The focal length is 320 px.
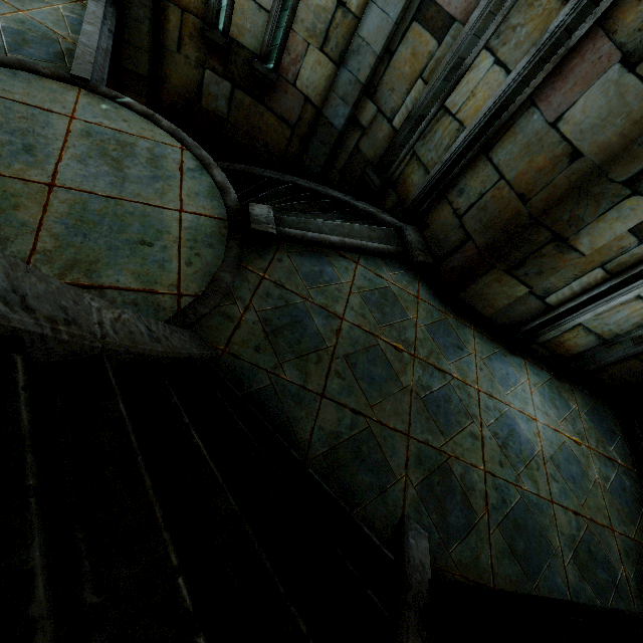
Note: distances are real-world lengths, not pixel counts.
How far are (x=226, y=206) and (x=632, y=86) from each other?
3.77 m

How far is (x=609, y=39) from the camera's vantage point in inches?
110

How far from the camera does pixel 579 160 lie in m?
2.98

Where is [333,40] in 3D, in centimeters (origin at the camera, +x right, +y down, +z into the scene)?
(17, -417, 477)

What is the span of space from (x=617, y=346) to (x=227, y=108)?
7372 millimetres

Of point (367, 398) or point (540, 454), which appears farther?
point (540, 454)

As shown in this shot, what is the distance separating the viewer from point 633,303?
144 inches

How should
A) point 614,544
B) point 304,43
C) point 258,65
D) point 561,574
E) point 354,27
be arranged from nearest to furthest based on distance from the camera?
point 561,574 < point 614,544 < point 354,27 < point 304,43 < point 258,65

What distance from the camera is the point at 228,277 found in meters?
3.04

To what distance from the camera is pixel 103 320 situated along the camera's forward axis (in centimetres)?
143

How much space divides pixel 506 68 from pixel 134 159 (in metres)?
4.10

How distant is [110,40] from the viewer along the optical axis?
4.29 meters

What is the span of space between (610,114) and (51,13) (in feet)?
20.3

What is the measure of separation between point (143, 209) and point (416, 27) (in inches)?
162

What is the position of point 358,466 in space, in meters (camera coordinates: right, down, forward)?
(0.31, 1.21, 2.68)

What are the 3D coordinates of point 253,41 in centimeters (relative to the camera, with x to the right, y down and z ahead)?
(-109, -451, 518)

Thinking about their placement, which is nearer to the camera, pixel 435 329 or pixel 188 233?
pixel 188 233

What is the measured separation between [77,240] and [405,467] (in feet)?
11.0

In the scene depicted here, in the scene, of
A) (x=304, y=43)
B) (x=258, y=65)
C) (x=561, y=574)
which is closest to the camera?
(x=561, y=574)

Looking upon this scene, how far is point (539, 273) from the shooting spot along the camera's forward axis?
145 inches

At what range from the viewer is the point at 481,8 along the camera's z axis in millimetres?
3568

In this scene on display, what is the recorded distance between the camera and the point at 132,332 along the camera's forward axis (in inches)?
62.9

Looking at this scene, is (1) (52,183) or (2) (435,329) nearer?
(1) (52,183)
